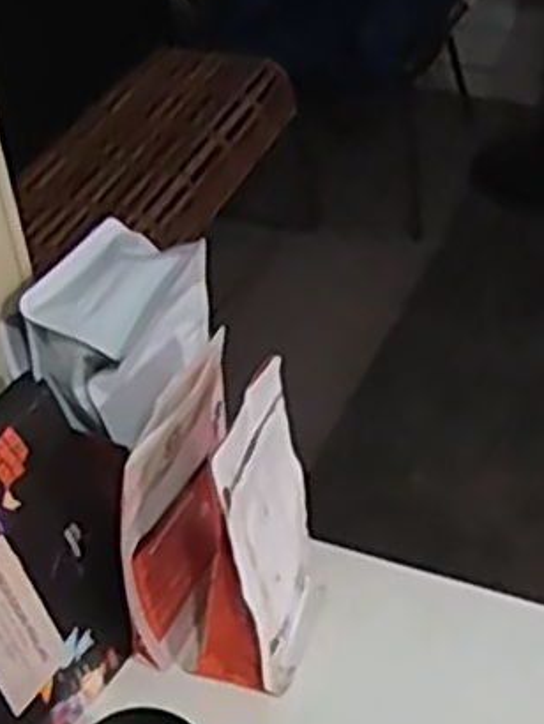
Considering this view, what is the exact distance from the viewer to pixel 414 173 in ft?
8.181

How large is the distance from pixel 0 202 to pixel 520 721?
17.52 inches

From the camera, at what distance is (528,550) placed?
1771 millimetres

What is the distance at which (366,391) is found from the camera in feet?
6.799

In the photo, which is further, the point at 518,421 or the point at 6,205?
the point at 518,421

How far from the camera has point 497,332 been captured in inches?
87.40

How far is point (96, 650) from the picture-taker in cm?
63.0

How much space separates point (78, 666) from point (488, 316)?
5.702ft

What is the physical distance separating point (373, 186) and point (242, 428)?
1.913 metres

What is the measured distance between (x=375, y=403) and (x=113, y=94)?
30.84 inches

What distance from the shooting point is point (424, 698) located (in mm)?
689

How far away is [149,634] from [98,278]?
0.697 feet

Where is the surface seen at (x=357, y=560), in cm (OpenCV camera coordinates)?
(5.6, 12.9, 69.9)

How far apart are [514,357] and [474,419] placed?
0.669 feet

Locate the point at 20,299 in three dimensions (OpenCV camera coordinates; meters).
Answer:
(-0.131, -0.031, 0.578)

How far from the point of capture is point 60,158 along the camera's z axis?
78.95 inches

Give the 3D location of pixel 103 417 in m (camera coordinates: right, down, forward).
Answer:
(-0.093, 0.031, 0.604)

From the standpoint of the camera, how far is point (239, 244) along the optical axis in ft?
7.224

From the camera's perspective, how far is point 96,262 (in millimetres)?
608
